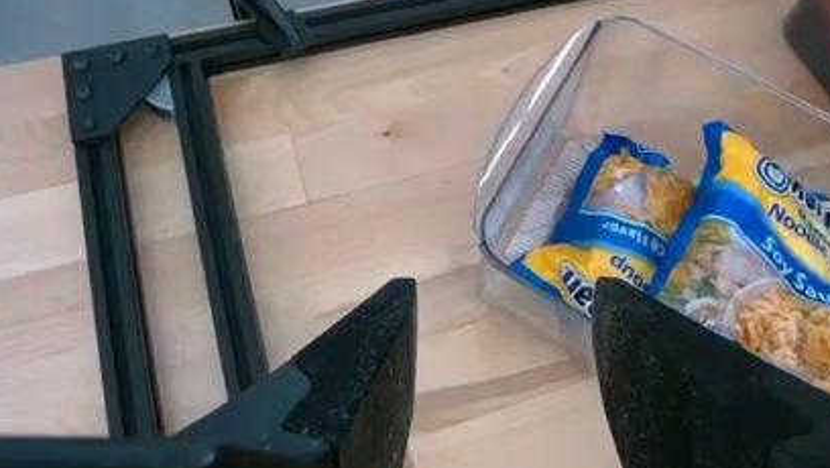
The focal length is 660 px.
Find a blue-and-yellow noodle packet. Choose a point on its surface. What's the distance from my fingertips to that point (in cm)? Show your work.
Where the fingertips would meet: at (502, 303), depth ~ 11.0 cm
Blue-and-yellow noodle packet: at (627, 204), depth ~ 34.3 cm
Forward = object depth - fingertip depth = 34.3 - 11.0 = 23.3 cm
Right of the fingertips ~ 8.7 cm
Down from the fingertips ~ -1.0 cm
Straight-line distance = sqrt(forward**2 + right**2 + down**2) = sqrt(23.3**2 + 8.7**2 + (-1.0)**2) = 24.9 cm
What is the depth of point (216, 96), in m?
0.401
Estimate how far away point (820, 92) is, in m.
0.450
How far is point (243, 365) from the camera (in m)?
0.328
